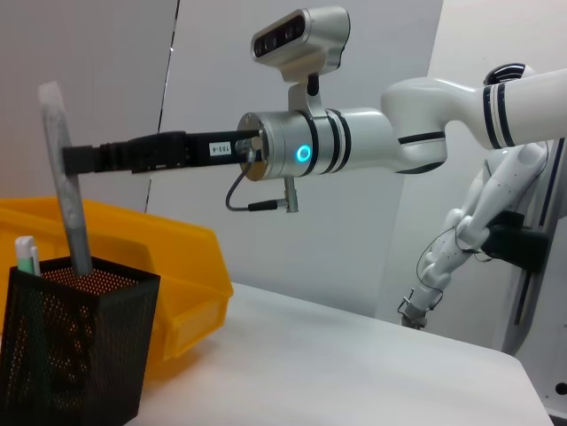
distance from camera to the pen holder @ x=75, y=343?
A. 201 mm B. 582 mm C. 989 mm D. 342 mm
D.
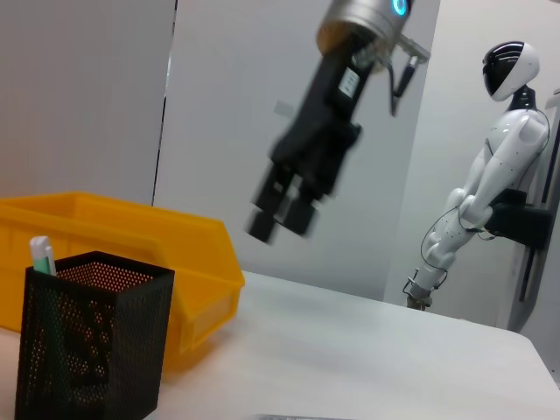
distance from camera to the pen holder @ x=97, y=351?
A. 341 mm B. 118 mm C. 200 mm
A.
